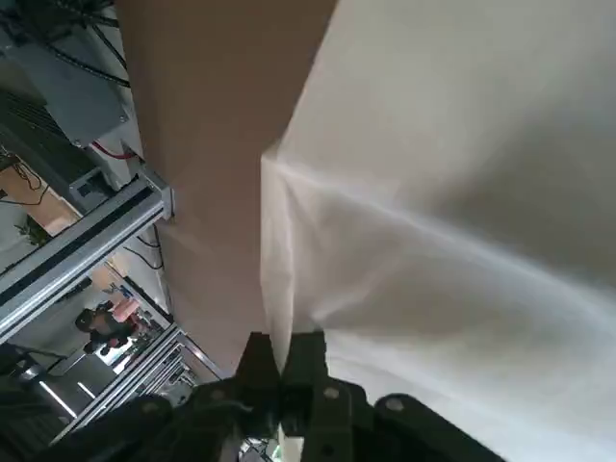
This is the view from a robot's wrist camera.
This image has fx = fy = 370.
What's the depth of the cream tablecloth at (433,231) in this frame? Report lengths in meters. Number only.
Answer: 0.151
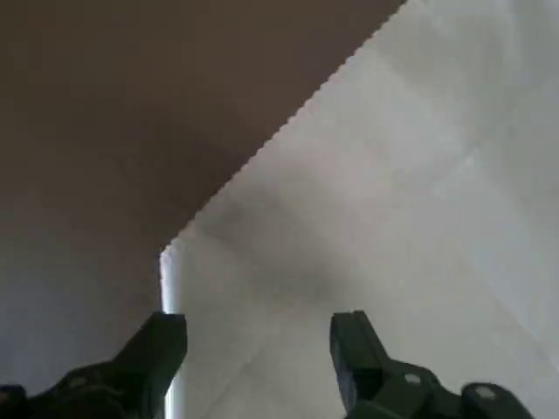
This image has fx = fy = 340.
What's the depth of the tablecloth at (410,227) in this frame? Report lengths in meters. Number only.
Answer: 0.199
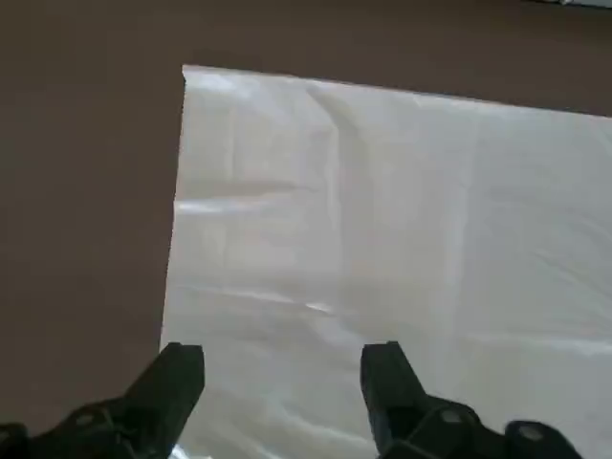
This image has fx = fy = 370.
What's the depth of the spot at pixel (282,220) in this frame? Report lengths in meters. Number only.
Answer: 0.575
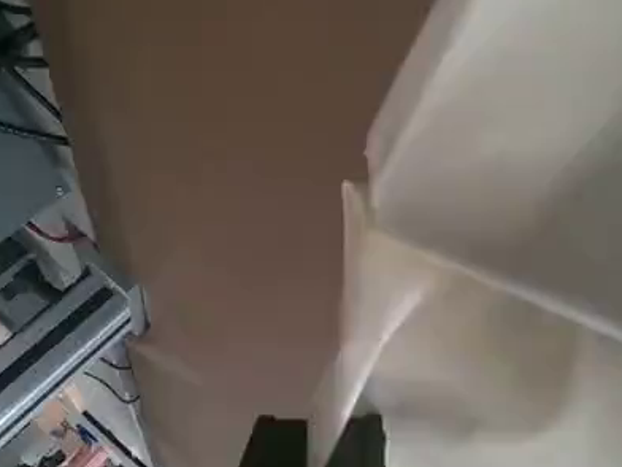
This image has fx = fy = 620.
What's the depth of the spot at pixel (197,161) in this frame? Report lengths in meters. Number only.
Answer: 0.238
